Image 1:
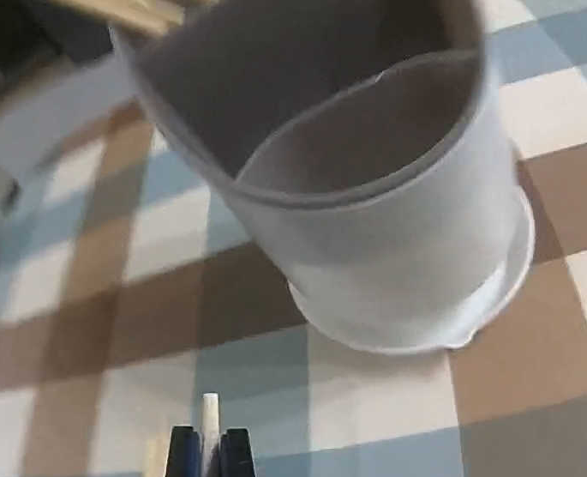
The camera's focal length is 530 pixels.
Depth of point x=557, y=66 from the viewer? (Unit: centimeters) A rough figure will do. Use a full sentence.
The z-distance from the camera to point x=557, y=66 is 29 cm.
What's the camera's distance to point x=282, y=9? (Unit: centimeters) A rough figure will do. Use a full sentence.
In this image, the depth of point x=282, y=9 is roughly 17 cm.
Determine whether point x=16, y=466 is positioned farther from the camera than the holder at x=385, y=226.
Yes
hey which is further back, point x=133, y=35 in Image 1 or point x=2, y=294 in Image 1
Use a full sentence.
Looking at point x=133, y=35 in Image 1 and point x=2, y=294 in Image 1, the one further back is point x=2, y=294 in Image 1.
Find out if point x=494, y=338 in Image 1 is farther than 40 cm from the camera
No
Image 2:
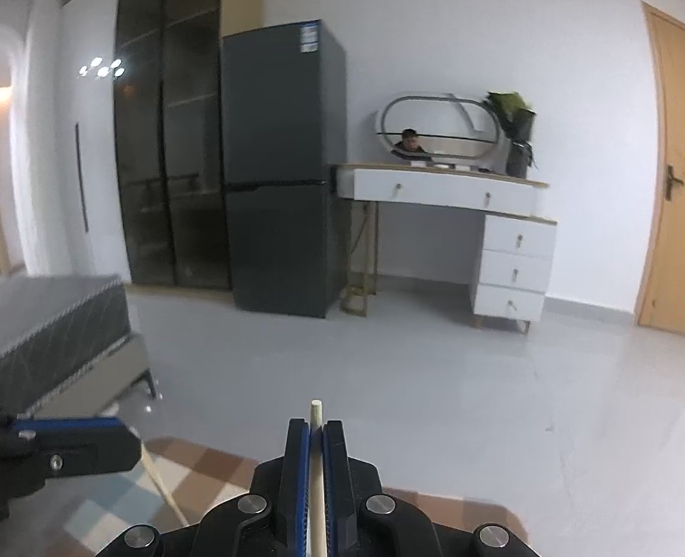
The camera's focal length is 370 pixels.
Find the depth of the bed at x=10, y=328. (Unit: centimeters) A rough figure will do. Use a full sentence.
The bed at x=10, y=328 sits 67 cm from the camera.
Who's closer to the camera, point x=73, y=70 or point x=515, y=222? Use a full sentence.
Out of point x=73, y=70 and point x=515, y=222, closest to the camera is point x=515, y=222.
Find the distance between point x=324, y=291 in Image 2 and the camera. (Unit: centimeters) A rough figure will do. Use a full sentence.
From where the picture was taken, point x=324, y=291 in Image 2 is about 173 cm away.
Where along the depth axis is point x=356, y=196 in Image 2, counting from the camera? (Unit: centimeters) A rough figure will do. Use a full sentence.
The distance from the camera to point x=356, y=196 in Image 2 is 156 cm.
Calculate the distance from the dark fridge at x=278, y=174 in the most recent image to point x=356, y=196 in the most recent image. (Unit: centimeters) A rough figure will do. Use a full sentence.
From the dark fridge at x=278, y=174 in the most recent image to point x=356, y=196 in the most recent image it is 36 cm.
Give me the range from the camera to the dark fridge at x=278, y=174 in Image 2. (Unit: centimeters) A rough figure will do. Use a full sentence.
The dark fridge at x=278, y=174 in Image 2 has a depth from the camera of 157 cm.
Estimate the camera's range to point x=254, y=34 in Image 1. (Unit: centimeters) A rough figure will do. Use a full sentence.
The camera is separated from point x=254, y=34 in Image 1 by 17 cm.
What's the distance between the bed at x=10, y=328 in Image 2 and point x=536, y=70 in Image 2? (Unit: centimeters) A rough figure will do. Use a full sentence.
The distance of the bed at x=10, y=328 in Image 2 from point x=536, y=70 in Image 2 is about 251 cm.
